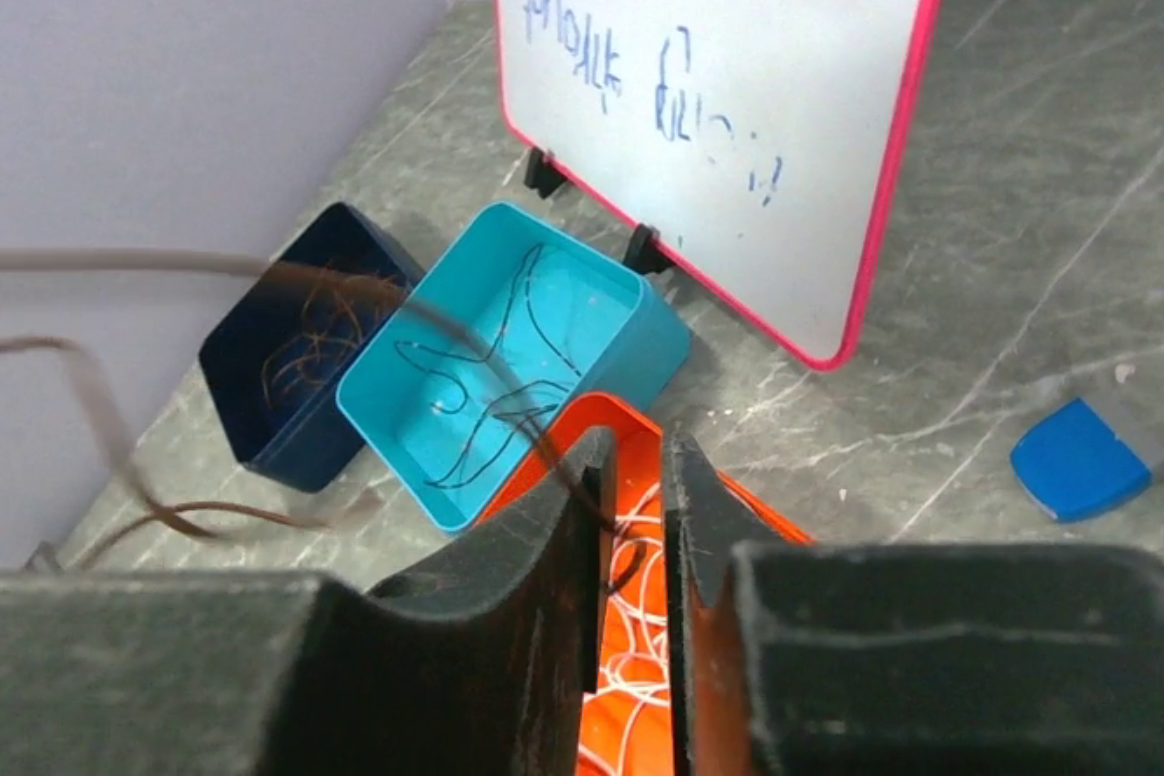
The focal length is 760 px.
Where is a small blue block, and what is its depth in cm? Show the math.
Location: (1087, 460)
Opposite edges: (1029, 494), (1141, 425)
Size in the image = √((1141 - 1029)² + (494 - 425)²) = 132 px
Real size ≈ 5.3 cm
Distance = focal length × real size / size in the image = 760 × 5.3 / 132 = 30.5 cm
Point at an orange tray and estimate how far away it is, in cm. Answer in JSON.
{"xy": [624, 713], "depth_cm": 37.7}
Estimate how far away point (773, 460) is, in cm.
40.9
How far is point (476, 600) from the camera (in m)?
0.07
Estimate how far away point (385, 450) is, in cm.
49.0
